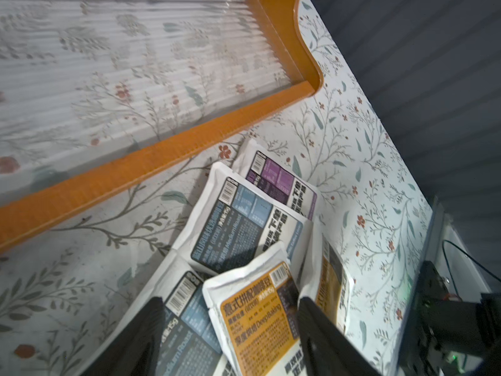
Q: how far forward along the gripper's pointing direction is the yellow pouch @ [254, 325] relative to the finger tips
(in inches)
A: 1.5 inches
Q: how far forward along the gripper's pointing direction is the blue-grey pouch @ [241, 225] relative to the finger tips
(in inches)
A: 3.9 inches
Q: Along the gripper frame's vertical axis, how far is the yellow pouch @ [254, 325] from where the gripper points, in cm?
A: 7.5 centimetres down
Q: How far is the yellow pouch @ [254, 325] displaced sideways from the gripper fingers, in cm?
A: 2.0 centimetres to the right
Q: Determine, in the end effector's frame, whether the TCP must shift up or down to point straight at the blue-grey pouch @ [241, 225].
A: down
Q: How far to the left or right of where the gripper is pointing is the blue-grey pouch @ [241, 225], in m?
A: 0.011 metres to the right
